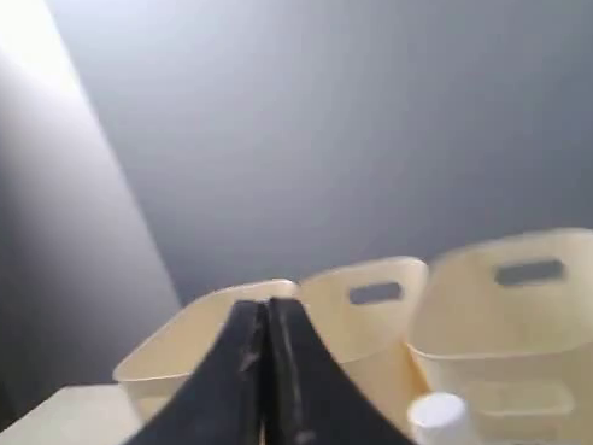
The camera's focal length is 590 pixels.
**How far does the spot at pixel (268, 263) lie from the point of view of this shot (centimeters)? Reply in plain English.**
From the lens, the spot at pixel (268, 263) is about 121.6 centimeters away.

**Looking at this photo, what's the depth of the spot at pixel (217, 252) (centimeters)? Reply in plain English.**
The distance from the camera to the spot at pixel (217, 252) is 127.1 centimeters.

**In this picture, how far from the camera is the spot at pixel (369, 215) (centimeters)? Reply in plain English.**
Relative to the camera, the spot at pixel (369, 215) sits at a depth of 106.7 centimeters.

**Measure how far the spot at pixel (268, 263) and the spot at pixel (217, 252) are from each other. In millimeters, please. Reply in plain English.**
A string stretched from the spot at pixel (268, 263) to the spot at pixel (217, 252) would measure 125 millimeters.

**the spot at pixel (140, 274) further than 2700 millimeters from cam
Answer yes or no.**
no

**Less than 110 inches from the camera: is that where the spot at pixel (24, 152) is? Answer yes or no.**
yes

